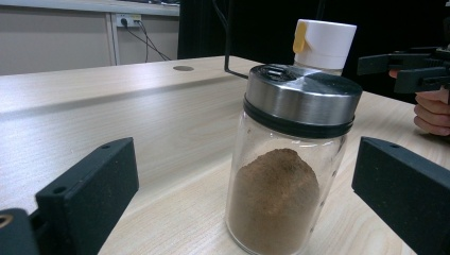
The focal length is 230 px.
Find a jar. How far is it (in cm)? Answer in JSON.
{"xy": [295, 121], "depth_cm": 10.9}
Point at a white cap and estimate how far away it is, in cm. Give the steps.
Location: (324, 38)
Endpoints: (294, 40), (349, 48)
Size in the image = √((349 - 294)² + (48 - 40)²) = 56 px
Actual size ≈ 6.9 cm
Depth = focal length × actual size / size in the image = 230 × 6.9 / 56 = 28.3 cm
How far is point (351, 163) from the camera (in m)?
0.26
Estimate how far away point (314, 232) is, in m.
0.17
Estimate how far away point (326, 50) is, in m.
0.28
